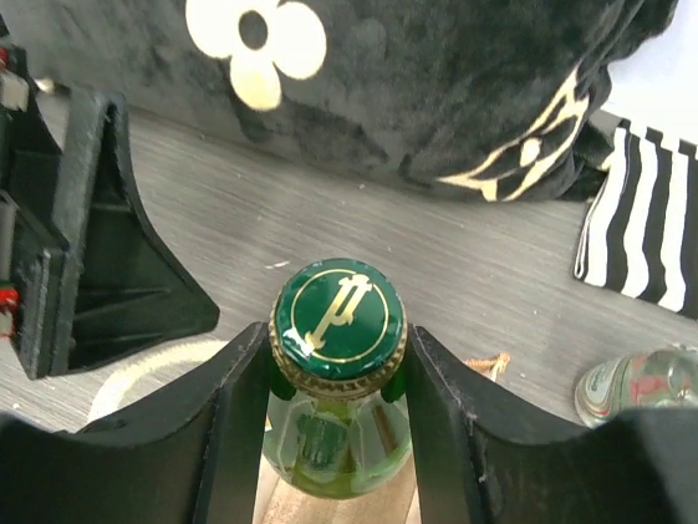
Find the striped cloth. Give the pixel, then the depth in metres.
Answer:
(674,222), 0.501 metres

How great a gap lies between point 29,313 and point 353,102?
10.51 inches

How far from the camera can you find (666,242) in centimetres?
49.4

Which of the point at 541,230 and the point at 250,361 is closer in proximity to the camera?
the point at 250,361

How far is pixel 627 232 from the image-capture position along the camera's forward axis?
494mm

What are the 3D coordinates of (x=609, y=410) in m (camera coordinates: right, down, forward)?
(0.202, 0.115, 0.376)

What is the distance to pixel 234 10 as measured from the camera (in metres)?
0.336

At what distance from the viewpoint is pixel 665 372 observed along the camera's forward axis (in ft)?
1.080

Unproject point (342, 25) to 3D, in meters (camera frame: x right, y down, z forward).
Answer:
(-0.004, -0.155, 0.324)

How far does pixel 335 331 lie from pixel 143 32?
34.7cm

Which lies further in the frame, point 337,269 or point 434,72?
point 434,72

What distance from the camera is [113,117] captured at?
0.149 m

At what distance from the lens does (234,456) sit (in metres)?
0.097

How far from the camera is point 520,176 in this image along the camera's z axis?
0.450m

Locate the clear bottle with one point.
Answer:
[650,390]

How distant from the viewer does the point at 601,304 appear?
47.6cm

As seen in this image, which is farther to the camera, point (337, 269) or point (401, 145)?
point (401, 145)

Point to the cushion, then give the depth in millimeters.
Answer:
(451,60), 332 millimeters

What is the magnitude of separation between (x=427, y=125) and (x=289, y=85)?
4.21 inches

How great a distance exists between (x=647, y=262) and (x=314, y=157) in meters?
0.338
